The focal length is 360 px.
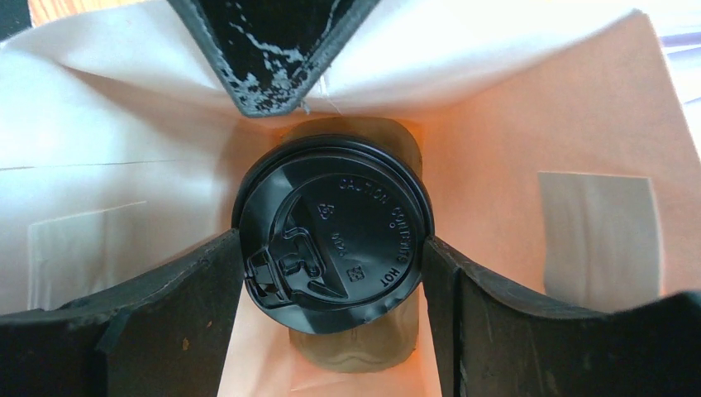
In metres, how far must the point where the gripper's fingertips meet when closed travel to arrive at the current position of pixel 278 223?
0.03

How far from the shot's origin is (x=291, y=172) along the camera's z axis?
134 mm

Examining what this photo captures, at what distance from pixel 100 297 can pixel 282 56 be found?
0.07m

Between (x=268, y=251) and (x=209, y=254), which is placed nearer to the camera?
(x=209, y=254)

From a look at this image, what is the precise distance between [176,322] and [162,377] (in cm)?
1.2

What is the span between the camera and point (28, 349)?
1.96 inches

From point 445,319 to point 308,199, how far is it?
6.5 cm

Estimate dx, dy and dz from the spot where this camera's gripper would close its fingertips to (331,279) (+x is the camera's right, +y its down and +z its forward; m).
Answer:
(0.000, 0.015, -0.007)

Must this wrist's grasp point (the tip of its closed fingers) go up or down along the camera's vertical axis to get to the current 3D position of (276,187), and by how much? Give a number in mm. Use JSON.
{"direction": "up", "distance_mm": 21}

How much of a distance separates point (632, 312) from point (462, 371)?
0.06 m

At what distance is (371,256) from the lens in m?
0.14

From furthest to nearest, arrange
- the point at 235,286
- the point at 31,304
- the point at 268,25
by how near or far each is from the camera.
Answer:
the point at 235,286
the point at 31,304
the point at 268,25

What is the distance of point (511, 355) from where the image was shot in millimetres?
66

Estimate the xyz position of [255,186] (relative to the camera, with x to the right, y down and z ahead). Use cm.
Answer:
(-3.5, -0.4, 13.6)

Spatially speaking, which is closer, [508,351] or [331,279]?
[508,351]

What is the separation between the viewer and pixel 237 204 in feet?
0.46

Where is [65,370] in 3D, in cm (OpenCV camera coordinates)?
(-4.5, 2.8, 5.7)

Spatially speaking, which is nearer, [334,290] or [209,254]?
[209,254]

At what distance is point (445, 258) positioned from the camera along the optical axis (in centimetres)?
11.1

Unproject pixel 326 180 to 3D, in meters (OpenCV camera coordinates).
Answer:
(-0.008, -0.006, 0.135)

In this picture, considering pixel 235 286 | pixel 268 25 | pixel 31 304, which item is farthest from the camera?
pixel 235 286

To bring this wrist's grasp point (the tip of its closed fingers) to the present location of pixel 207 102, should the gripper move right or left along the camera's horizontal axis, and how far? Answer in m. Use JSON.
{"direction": "left", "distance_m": 0.048}

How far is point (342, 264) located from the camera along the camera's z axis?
14.1 centimetres

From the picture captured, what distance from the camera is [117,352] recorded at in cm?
6.6

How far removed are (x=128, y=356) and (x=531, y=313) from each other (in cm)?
7.8

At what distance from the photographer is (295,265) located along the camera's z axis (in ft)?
0.47

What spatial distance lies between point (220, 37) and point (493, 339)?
0.08m
